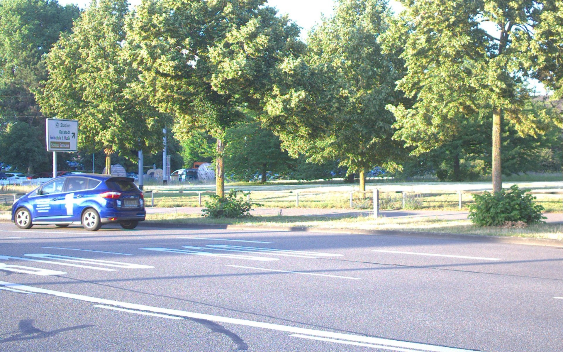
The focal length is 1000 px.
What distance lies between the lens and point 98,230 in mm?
27858

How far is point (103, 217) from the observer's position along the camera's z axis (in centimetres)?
2794

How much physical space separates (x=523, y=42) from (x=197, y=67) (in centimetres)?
1099

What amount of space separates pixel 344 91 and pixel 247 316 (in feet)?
71.9

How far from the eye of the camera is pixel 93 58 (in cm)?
4400

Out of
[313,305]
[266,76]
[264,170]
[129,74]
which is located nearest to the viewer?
[313,305]

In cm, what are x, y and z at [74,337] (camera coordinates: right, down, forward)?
(-190, 153, 935)

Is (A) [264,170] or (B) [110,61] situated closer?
(B) [110,61]

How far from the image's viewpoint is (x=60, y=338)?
9379mm

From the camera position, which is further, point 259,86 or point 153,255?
point 259,86

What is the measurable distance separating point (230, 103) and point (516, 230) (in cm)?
1154

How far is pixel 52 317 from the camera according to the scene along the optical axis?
10.6m

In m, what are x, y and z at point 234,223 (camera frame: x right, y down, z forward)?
(-1.34, 1.51, 29.80)

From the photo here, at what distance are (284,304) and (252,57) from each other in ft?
65.8

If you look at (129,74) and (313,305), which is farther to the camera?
(129,74)

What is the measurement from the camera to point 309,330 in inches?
393

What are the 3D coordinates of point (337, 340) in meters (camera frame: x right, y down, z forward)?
(0.54, 1.56, 9.40)

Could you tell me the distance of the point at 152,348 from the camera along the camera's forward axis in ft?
28.8

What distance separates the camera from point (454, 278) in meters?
15.2

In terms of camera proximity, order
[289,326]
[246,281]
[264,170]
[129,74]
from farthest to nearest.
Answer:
[264,170] → [129,74] → [246,281] → [289,326]

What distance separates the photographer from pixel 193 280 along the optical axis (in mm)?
14457

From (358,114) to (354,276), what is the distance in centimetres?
2275

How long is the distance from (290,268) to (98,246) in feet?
20.9
